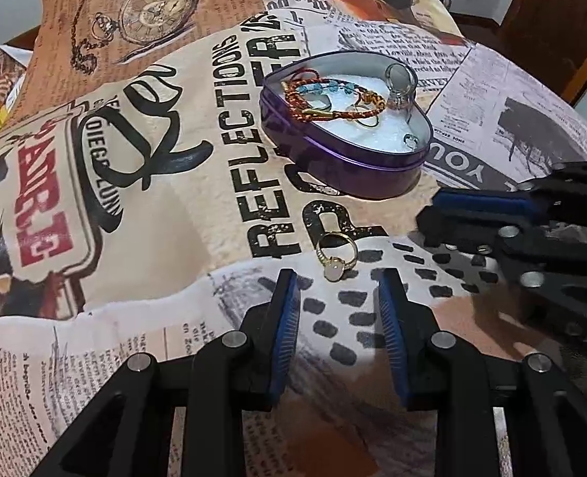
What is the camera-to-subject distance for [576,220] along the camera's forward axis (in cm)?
10.4

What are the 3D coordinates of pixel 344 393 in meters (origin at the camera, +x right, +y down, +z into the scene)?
(0.017, 0.058, 0.109)

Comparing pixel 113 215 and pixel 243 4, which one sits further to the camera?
pixel 243 4

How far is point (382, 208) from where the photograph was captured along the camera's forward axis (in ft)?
0.554

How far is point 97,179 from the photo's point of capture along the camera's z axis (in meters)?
0.183

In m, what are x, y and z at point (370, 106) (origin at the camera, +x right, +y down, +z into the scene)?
(0.046, -0.079, 0.179)

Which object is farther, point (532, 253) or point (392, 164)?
point (392, 164)

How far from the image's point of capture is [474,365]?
0.065 meters

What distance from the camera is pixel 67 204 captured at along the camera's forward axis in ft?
0.545

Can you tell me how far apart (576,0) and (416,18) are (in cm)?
156.6

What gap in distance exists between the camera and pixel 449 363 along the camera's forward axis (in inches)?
2.64

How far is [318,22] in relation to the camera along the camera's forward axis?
1.081 feet

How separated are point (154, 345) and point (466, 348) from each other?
0.116m

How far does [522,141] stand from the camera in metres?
0.195

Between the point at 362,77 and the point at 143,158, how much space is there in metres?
0.157

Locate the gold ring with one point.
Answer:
(335, 253)

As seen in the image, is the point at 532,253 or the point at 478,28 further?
the point at 478,28

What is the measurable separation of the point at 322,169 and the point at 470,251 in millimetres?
87
